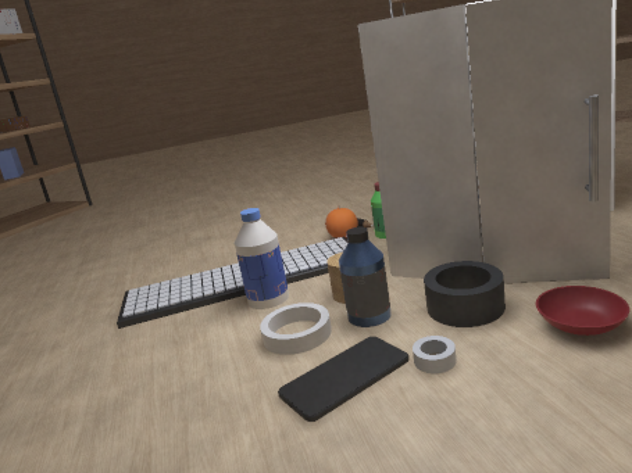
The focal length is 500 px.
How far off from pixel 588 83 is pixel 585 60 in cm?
3.0

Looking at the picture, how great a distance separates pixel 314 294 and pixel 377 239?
246mm

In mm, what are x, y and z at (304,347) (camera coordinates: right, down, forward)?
(-14, 148, 685)

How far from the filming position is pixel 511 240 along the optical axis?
73.3 centimetres

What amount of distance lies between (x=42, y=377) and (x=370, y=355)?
471mm

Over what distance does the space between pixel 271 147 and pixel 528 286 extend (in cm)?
180.8

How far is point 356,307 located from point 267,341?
131mm

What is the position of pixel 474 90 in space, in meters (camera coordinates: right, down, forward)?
(0.216, -0.198, 0.669)

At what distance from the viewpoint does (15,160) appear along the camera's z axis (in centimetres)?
164.3

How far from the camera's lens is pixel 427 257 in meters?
0.81

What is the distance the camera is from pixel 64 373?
0.75 metres

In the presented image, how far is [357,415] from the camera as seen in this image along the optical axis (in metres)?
0.55

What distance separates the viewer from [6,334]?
0.91 m

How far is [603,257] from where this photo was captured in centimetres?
70.9

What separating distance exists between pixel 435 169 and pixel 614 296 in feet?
0.96

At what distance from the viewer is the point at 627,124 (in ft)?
5.41

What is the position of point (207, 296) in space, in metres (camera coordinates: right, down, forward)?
(-0.184, 0.101, 0.878)

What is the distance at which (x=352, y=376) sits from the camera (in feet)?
1.98
